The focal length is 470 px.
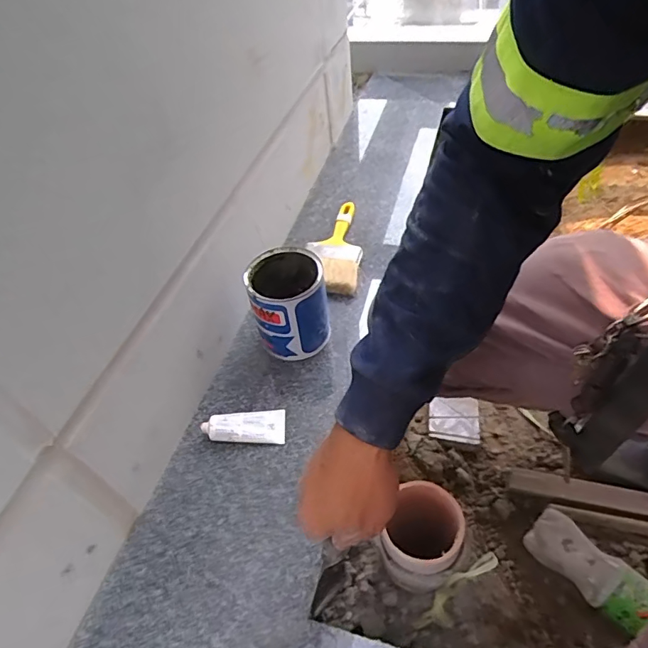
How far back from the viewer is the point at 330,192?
928 millimetres

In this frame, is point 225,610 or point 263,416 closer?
point 225,610

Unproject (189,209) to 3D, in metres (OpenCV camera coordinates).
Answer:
(-0.158, -0.134, 0.547)

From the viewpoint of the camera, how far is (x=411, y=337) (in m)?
0.324

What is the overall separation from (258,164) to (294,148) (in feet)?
0.509

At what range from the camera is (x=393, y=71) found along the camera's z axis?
1280mm

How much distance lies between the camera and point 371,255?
2.560 ft

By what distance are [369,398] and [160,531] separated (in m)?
0.333

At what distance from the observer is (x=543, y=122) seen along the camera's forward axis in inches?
10.59

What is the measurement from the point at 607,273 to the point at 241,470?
430mm

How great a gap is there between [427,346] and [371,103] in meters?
1.092

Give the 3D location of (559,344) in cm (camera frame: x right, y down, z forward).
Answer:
(20.8, 1.8, 41.1)

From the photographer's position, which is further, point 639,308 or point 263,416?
point 263,416

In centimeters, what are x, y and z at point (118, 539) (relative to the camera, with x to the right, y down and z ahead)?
(-21.9, 22.9, 49.5)

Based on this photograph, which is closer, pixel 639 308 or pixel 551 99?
pixel 551 99

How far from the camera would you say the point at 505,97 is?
27.3 cm

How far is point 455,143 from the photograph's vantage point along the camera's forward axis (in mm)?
311

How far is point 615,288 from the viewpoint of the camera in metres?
0.384

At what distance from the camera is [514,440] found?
25.71 inches

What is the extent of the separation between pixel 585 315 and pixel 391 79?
42.83 inches

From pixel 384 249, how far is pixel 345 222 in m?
0.101

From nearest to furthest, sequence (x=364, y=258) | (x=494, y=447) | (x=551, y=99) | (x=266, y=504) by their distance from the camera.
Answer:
1. (x=551, y=99)
2. (x=266, y=504)
3. (x=494, y=447)
4. (x=364, y=258)

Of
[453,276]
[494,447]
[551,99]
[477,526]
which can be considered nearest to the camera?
[551,99]
